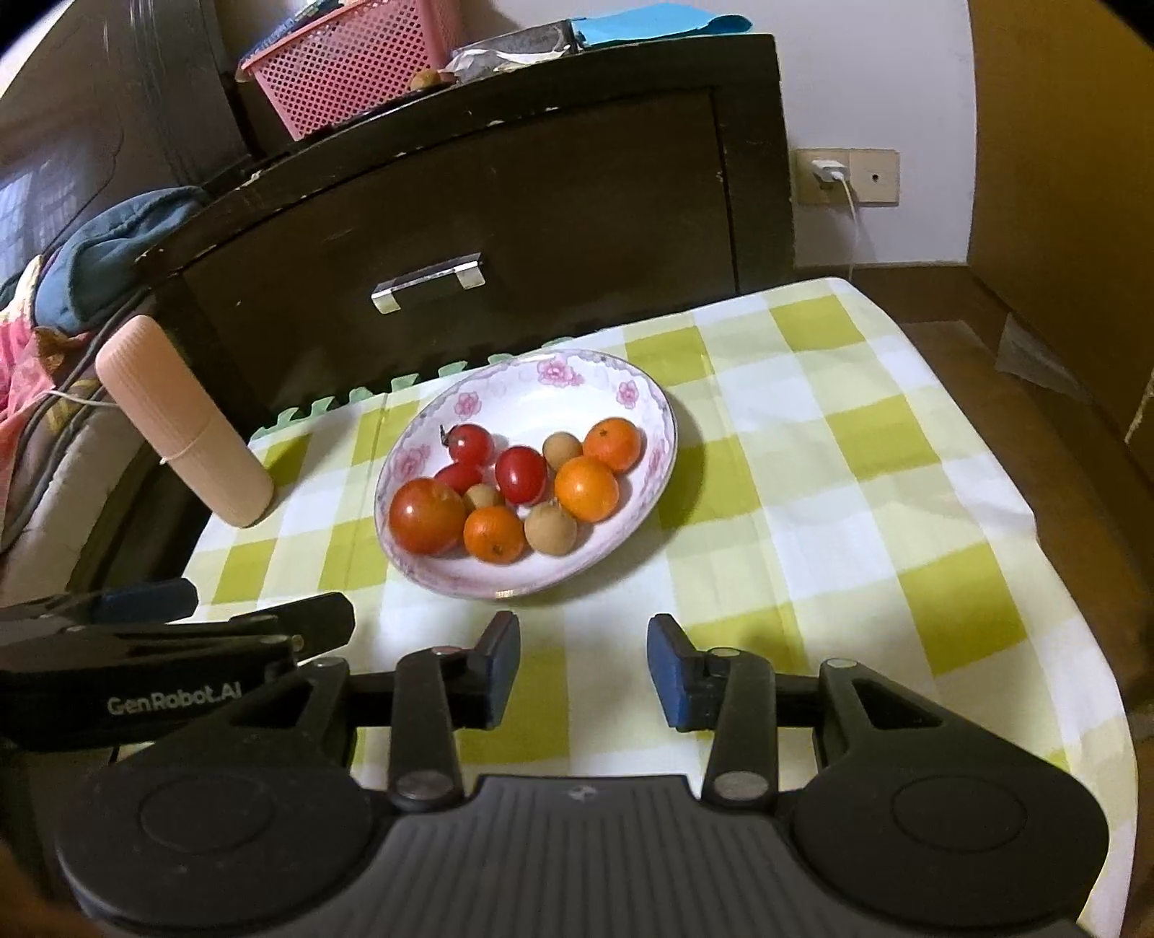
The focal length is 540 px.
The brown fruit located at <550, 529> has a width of 2.7 cm.
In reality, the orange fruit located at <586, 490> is 3.5 cm wide.
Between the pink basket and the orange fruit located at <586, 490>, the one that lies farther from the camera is the pink basket.
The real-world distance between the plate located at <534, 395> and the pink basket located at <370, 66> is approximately 43.9 cm.
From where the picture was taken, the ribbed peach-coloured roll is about 26.1 cm away.
